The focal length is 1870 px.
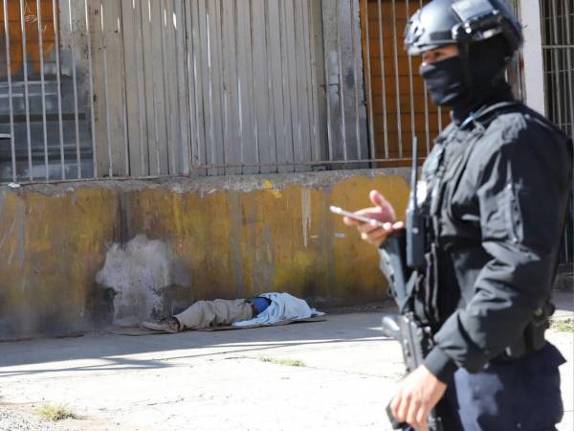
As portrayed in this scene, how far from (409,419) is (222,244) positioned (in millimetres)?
13878

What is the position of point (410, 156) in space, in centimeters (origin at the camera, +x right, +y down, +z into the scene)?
(129, -61, 1954)

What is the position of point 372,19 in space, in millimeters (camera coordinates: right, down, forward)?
(922, -2107, 20191)

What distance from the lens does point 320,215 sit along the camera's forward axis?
18658 millimetres

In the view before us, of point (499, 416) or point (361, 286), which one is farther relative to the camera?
point (361, 286)

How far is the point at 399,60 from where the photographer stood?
20.4m

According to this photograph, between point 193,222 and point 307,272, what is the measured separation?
1.38 m

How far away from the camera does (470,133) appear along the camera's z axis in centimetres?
437

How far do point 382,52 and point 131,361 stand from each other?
6031 mm

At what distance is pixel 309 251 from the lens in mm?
18513

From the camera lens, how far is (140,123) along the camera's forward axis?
58.5ft

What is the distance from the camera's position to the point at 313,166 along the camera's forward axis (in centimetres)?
1934

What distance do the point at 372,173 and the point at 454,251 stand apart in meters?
14.7

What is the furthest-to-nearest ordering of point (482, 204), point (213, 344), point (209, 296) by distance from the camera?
point (209, 296)
point (213, 344)
point (482, 204)

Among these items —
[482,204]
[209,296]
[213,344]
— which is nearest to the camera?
[482,204]

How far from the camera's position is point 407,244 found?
450 cm

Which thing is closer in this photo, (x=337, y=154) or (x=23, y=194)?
(x=23, y=194)

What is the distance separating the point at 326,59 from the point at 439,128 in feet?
5.04

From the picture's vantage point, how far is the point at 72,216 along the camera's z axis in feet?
55.6

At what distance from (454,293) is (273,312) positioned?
13.0 metres

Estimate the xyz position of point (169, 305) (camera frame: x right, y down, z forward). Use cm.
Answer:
(-110, 84, 1757)

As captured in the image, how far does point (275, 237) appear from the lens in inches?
721

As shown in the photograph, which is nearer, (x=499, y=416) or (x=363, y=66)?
(x=499, y=416)
